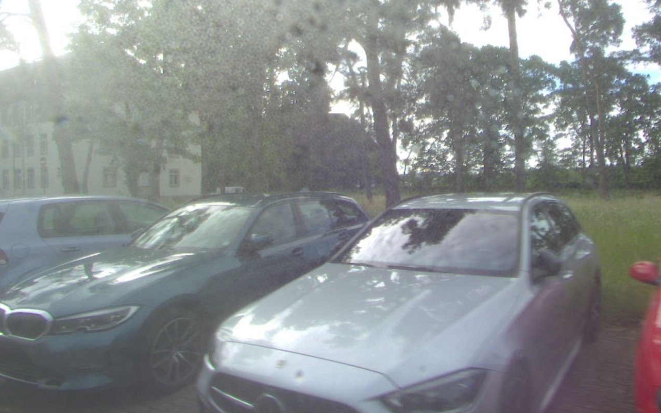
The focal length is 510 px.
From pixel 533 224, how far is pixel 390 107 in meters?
7.20

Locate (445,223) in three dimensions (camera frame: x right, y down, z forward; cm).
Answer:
(88, 12, 381)

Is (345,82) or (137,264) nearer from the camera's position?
(137,264)

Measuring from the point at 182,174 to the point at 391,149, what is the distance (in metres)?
57.6

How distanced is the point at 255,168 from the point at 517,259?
2247 cm

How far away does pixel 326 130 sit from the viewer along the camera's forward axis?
9.80 m

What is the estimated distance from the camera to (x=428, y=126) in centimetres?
5494

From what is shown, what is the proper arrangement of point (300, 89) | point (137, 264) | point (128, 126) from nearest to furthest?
point (137, 264)
point (300, 89)
point (128, 126)

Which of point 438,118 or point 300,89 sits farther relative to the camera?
point 438,118

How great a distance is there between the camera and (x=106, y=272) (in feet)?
13.7

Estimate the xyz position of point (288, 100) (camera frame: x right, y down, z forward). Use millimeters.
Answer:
(-1935, -4761, 23720)

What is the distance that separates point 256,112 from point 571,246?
22.2 meters

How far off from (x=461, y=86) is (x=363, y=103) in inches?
147

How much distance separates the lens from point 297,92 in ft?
75.8

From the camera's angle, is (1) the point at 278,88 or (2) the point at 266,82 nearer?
(2) the point at 266,82

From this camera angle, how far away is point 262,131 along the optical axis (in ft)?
82.8

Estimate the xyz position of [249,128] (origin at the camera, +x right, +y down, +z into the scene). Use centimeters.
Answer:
(-401, -376, 2575)

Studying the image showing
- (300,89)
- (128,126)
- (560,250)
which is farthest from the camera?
(128,126)

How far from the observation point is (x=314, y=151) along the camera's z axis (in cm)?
1011

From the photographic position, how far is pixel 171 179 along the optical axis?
64690 mm

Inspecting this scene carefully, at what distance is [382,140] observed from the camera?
12175 millimetres

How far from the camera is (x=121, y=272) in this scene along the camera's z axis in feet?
13.4

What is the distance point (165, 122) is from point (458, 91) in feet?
66.5
